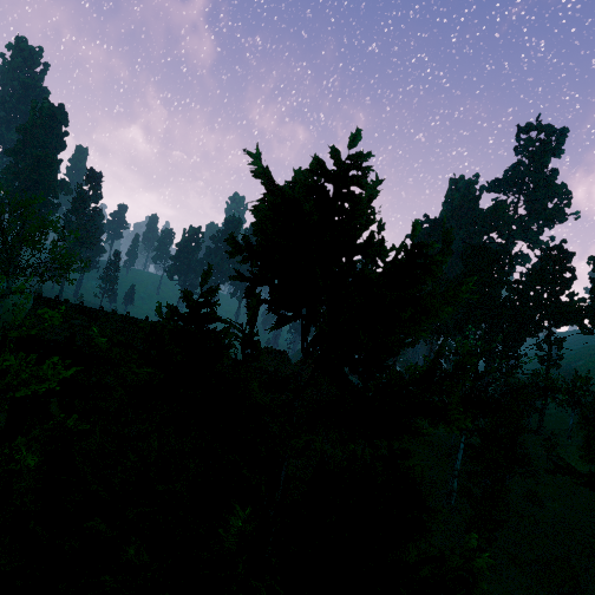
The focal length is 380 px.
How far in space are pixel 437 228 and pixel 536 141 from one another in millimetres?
27494

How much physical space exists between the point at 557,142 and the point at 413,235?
9556 centimetres

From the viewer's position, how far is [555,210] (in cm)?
7100

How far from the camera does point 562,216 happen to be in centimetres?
7064

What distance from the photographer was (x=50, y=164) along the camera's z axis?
83.3 meters

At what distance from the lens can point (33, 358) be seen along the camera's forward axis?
9839 millimetres

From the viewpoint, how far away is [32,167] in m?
82.4

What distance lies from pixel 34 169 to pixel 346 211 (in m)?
100

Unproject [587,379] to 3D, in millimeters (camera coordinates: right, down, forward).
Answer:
(39653, 11291, 49593)

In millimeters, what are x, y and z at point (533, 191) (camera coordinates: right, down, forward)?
(50104, -22067, 79942)

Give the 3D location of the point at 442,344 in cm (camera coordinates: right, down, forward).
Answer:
(136, 44, 345)

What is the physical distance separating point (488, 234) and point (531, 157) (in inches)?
669

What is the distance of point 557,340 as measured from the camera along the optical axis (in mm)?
53263

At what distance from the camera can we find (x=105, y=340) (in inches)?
98.0

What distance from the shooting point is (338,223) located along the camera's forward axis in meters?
2.66

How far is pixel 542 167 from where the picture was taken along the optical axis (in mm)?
78152
